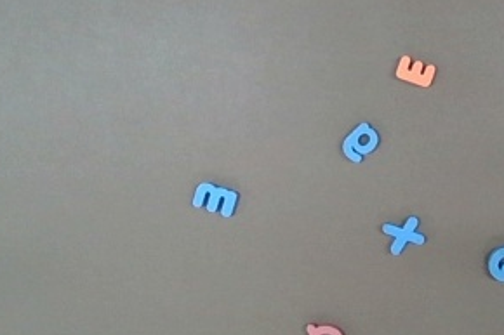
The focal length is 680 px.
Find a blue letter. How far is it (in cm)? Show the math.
Location: (212, 198)
Opposite edges: (195, 192), (234, 205)
Apparent size = √((234 - 195)² + (205 - 192)²) = 41 px
Real size ≈ 3.8 cm
Depth = focal length × real size / apparent size = 680 × 3.8 / 41 = 63.0 cm
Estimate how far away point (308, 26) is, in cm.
60.8
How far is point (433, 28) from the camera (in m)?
0.604
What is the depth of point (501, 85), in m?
0.604
